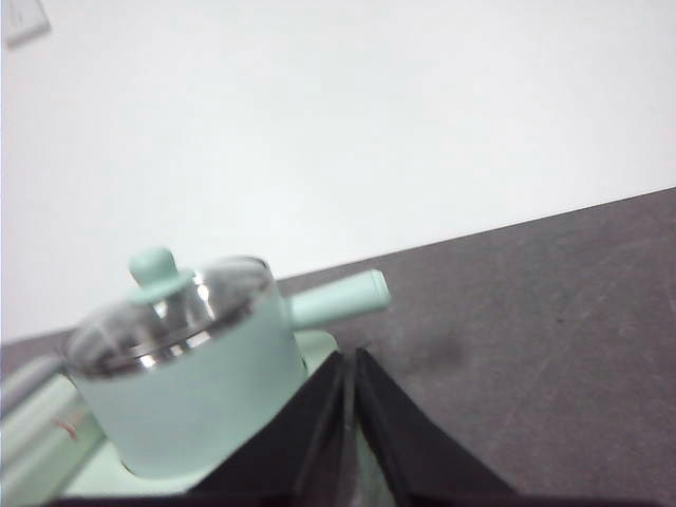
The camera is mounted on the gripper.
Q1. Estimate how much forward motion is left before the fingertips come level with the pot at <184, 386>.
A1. Looks like 0.148 m.

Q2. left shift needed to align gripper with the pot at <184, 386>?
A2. Yes.

